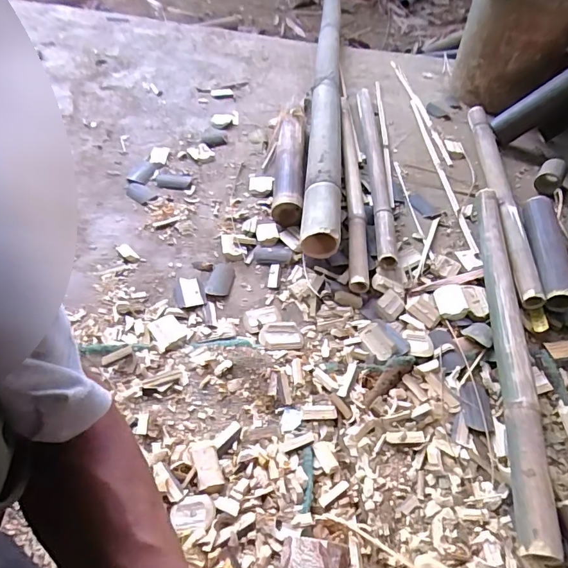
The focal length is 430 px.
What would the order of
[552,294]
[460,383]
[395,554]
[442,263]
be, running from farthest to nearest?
1. [442,263]
2. [552,294]
3. [460,383]
4. [395,554]

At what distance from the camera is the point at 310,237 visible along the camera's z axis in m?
0.704

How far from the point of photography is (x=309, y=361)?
637 mm

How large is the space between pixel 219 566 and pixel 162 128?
0.899 m

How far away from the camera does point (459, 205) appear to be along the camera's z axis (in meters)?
0.880

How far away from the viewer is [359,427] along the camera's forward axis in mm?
572

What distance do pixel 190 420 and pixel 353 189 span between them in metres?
0.520

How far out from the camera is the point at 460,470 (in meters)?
0.550

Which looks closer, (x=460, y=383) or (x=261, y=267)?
(x=460, y=383)

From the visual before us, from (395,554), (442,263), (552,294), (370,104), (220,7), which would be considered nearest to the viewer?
(395,554)

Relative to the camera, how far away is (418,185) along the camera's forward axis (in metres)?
0.915

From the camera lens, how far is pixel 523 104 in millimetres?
982

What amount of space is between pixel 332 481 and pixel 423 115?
3.093 ft

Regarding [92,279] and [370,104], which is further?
[370,104]

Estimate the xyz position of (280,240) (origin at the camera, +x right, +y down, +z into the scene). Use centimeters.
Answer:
(-0.6, -8.1, 78.6)

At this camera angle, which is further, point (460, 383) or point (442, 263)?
point (442, 263)

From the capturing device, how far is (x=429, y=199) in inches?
34.86

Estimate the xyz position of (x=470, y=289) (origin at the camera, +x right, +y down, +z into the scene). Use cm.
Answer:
(32.1, 0.8, 72.8)

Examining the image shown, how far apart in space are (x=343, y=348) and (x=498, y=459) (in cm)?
25.0

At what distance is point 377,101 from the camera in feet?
3.569

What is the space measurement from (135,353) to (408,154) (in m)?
0.749

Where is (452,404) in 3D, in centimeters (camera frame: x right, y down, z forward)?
(23.7, 16.9, 60.1)

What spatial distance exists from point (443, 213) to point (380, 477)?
0.543 m
